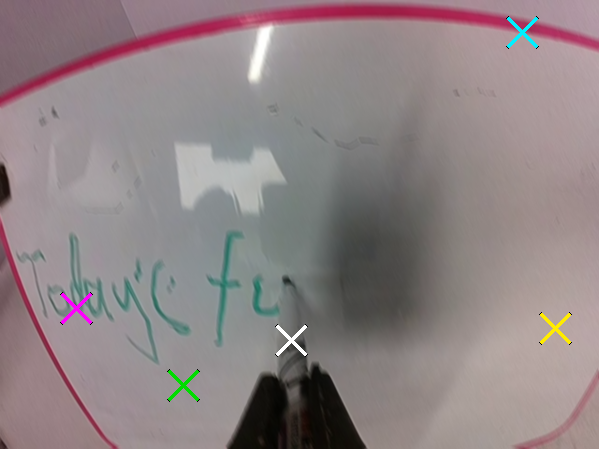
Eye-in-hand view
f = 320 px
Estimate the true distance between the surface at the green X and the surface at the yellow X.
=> 24.3 centimeters.
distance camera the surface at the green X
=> 17.9 centimeters.
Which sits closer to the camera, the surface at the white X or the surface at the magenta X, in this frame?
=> The surface at the white X.
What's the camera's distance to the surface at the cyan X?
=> 10.1 centimeters.
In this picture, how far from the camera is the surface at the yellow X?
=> 15.4 centimeters.
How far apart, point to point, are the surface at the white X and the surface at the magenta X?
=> 14.7 centimeters.
